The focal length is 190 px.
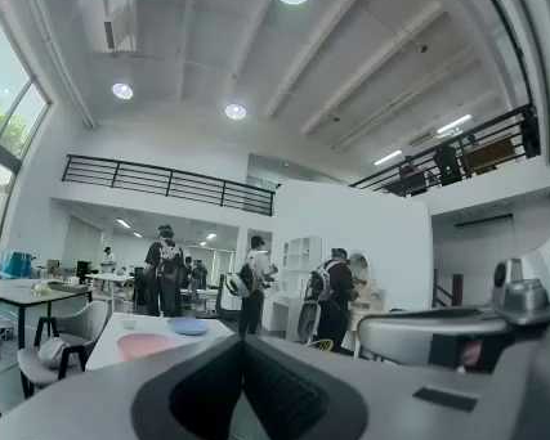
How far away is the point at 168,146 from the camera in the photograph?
489.0cm

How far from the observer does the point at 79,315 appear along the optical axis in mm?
756

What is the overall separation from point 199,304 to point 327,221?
377.9 cm

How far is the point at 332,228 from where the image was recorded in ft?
11.206

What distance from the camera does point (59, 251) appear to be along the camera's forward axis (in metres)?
3.458

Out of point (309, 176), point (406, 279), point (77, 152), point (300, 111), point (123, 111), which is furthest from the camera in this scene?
point (309, 176)

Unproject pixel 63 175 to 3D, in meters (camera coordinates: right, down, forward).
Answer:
(-5.470, -1.392, 3.306)

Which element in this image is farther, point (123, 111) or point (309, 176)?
point (309, 176)

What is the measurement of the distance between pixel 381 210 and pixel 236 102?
17.213 ft

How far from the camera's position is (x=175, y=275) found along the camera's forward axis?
145.6 cm

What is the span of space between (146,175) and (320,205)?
4397mm

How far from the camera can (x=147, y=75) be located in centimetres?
398.9

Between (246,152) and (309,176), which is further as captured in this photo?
(309,176)

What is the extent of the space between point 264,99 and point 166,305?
6.121 m

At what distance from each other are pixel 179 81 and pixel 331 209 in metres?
5.119

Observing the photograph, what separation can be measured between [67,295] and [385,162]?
933.0cm

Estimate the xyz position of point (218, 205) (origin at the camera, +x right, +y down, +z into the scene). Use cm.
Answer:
(-148.7, -41.1, 499.4)

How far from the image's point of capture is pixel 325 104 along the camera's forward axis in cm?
575.5

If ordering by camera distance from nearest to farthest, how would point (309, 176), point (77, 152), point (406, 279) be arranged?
point (406, 279) < point (77, 152) < point (309, 176)

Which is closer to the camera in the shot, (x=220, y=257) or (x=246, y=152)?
(x=246, y=152)

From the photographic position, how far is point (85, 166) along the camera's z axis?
367.9 centimetres

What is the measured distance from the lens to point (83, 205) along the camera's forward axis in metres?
3.959

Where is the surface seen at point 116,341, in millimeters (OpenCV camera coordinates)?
(-619, 486, 523)
